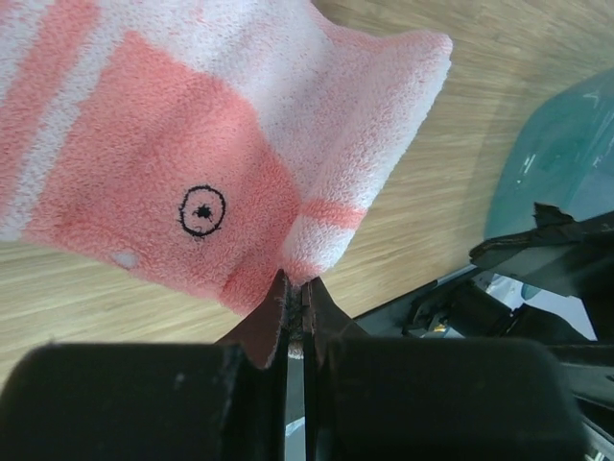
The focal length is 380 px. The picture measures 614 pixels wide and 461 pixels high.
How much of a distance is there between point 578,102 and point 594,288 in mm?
340

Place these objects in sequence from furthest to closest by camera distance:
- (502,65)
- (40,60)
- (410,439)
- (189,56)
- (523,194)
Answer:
(523,194) → (502,65) → (189,56) → (40,60) → (410,439)

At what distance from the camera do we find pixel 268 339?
0.268 feet

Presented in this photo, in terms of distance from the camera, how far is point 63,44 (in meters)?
0.106

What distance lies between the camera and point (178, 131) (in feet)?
0.446

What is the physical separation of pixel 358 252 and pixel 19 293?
0.214 m

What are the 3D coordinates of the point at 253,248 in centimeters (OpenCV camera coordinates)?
(-2.2, 0.6, 15.0)

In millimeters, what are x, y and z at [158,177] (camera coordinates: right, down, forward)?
(-54, -20, 136)

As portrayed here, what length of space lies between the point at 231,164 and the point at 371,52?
0.223ft

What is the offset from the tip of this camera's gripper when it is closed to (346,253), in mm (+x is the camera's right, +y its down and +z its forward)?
(33, -3, 136)

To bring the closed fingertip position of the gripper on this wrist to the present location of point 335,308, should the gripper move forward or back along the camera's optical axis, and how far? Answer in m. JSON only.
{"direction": "back", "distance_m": 0.045}

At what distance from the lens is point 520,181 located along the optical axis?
423 mm

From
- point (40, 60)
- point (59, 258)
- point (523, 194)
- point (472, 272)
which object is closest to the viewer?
point (40, 60)

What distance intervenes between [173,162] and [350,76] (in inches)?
2.91

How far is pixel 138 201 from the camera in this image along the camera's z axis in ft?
0.443

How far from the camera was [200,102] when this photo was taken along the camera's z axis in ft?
0.448

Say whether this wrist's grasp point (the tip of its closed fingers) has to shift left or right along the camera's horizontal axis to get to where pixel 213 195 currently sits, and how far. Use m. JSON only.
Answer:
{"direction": "left", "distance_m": 0.033}

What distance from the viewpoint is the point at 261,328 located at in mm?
89

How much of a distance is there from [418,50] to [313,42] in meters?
0.045

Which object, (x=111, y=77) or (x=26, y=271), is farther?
(x=26, y=271)

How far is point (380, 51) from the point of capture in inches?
5.43

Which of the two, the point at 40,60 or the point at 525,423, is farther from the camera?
the point at 40,60

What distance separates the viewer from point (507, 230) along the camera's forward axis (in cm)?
44.1

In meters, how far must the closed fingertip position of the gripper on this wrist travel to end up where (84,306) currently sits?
0.101

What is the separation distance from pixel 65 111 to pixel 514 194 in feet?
1.449

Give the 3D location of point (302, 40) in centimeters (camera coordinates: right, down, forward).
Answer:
(-0.2, -7.5, 14.6)

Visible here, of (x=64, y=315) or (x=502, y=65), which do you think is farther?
(x=502, y=65)
